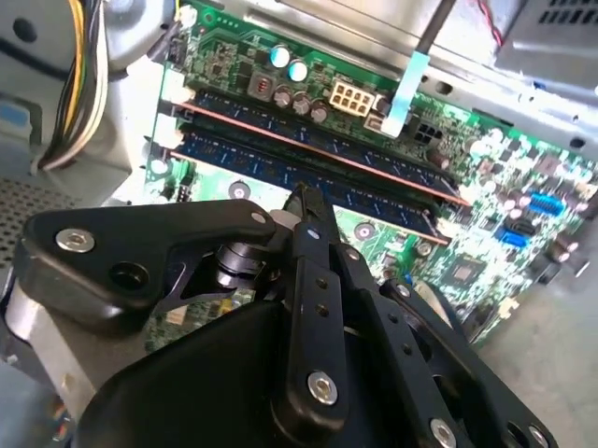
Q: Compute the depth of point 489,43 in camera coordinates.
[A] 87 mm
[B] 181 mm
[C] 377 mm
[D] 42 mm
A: B
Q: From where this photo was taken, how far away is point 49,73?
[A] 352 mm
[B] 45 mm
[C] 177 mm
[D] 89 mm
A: C
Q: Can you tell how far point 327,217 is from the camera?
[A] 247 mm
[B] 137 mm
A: B
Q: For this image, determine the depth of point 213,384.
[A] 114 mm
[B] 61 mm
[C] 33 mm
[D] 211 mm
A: B
